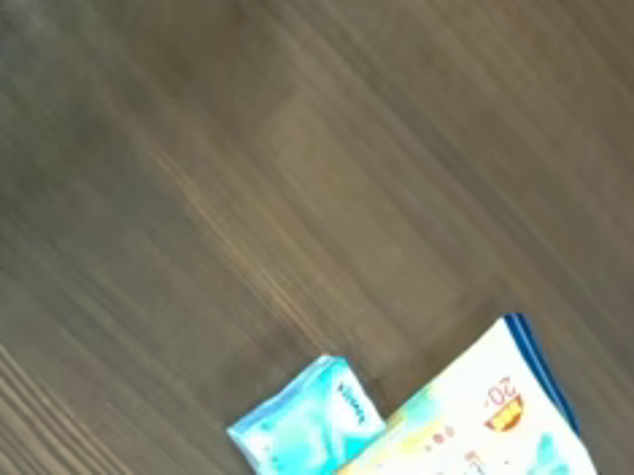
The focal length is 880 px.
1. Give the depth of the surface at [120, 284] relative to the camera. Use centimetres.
About 47.1 centimetres.
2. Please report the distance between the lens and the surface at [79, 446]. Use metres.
About 0.459 metres.
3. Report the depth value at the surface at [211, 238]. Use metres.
About 0.492 metres.
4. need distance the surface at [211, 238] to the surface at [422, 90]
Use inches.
About 6.4 inches.
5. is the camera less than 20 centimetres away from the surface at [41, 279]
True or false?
False.
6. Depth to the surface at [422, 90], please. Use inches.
About 21.6 inches.
